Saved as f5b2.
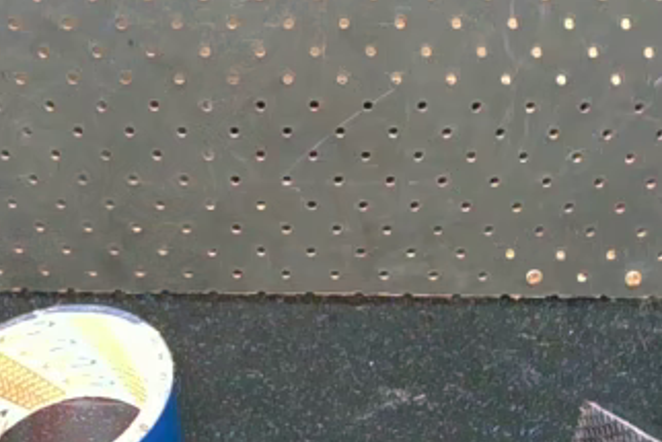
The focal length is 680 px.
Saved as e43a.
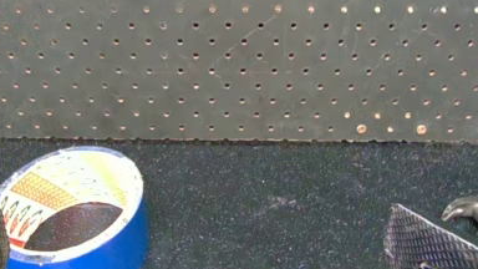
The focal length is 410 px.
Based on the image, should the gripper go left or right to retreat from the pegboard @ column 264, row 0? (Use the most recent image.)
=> left
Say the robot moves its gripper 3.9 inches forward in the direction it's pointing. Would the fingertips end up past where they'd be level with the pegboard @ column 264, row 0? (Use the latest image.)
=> no
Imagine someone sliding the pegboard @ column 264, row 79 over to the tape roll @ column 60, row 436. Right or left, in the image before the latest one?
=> left
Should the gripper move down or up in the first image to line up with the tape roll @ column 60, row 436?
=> down
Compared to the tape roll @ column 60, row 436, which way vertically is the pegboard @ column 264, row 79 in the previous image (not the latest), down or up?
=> up
